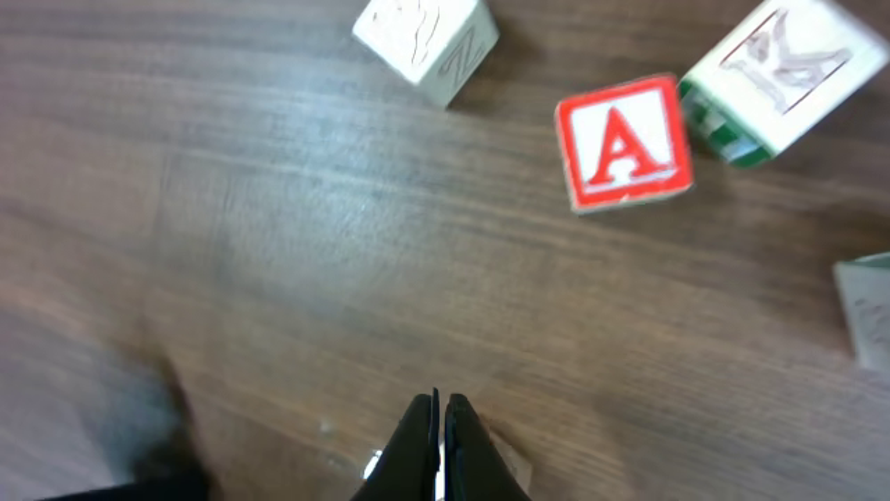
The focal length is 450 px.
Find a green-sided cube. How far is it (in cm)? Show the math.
Position in the image: (779, 70)
Edges: (737, 26), (820, 120)
Size in pixels = √((820 - 737)² + (120 - 26)²) = 125 px
True size ≈ 2.9 cm
Distance from the camera = focal length · true size / size in pixels = 450 · 2.9 / 125 = 10.4 cm
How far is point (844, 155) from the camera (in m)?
0.127
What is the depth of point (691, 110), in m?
0.126
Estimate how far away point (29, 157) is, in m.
0.223
